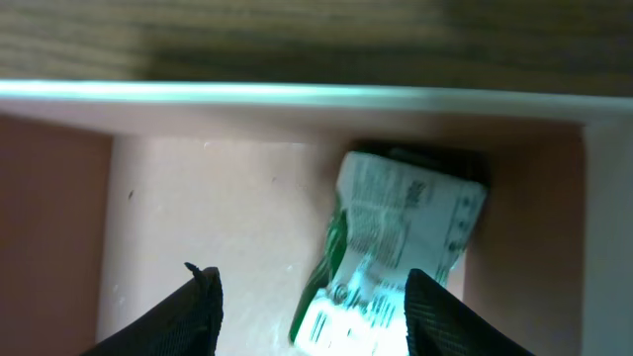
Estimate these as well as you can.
What two moves in the plane at right angles to the fingers would put the TCP in line with the green-white packet? right by 3.6 cm, then up by 0.9 cm
What depth would a depth sensor at the camera report for the green-white packet? 12.1 cm
